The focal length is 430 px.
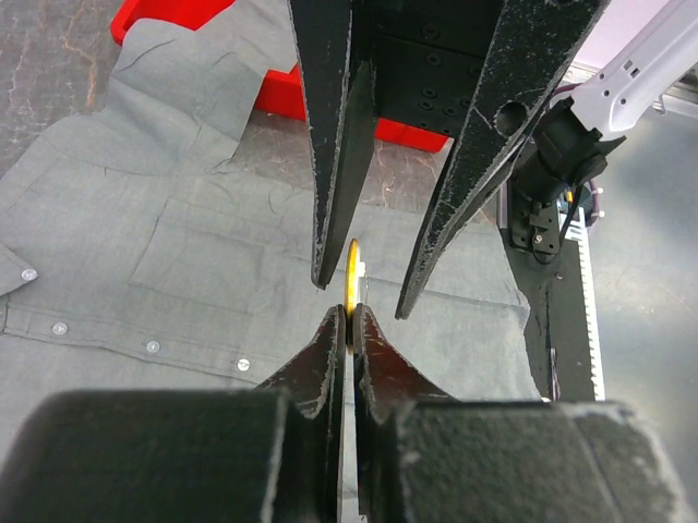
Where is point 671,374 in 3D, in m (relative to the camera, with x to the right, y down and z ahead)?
(0.387, 0.136, 0.518)

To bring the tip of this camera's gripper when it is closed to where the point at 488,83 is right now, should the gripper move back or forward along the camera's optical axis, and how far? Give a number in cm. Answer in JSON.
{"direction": "back", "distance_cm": 3.7}

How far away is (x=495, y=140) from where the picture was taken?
12.0 cm

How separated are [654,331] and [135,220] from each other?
64.1 cm

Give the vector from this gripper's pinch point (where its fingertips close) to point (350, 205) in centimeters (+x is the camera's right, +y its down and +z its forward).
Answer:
(0.0, -4.1, 1.7)

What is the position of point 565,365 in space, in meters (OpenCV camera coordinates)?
(0.245, 0.119, 0.494)

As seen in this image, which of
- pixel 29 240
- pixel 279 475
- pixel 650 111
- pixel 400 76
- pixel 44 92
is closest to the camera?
pixel 279 475

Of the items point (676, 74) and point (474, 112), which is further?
point (676, 74)

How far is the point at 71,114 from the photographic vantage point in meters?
0.508

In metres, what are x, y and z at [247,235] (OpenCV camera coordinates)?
(-0.122, -0.031, 0.483)

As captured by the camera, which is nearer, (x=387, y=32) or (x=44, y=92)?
(x=387, y=32)

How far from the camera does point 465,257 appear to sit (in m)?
0.530

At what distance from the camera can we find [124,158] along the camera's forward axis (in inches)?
19.43

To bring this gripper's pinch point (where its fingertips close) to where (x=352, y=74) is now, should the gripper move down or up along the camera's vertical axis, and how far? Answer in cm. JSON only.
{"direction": "up", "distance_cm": 7.4}

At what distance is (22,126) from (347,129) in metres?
0.534

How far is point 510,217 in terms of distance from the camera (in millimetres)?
565

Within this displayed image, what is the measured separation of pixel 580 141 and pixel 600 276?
7.71 inches

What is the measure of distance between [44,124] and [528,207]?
0.608 meters

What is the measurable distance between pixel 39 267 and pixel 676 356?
735 mm

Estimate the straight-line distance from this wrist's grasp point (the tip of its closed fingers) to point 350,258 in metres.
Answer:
0.022

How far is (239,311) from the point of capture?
17.54 inches

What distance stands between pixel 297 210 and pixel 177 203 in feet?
0.445

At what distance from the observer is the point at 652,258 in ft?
1.940

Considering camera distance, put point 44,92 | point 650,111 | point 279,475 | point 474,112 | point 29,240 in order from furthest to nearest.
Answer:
point 650,111 → point 44,92 → point 29,240 → point 474,112 → point 279,475

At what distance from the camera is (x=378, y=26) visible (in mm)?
134

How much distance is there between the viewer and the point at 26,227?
43.8 centimetres

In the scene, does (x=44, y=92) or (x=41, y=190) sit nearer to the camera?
(x=41, y=190)
